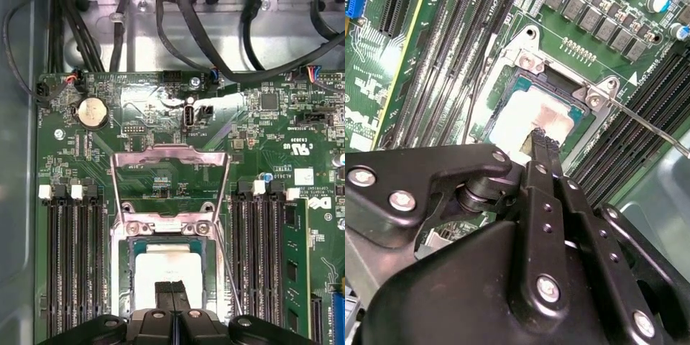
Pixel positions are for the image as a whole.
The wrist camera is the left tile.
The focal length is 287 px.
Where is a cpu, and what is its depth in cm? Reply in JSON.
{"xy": [166, 267], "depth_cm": 18.5}
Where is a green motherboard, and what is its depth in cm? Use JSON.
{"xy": [140, 121], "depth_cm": 19.8}
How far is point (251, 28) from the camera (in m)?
0.21
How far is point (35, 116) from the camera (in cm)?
19.8
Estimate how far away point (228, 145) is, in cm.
19.7
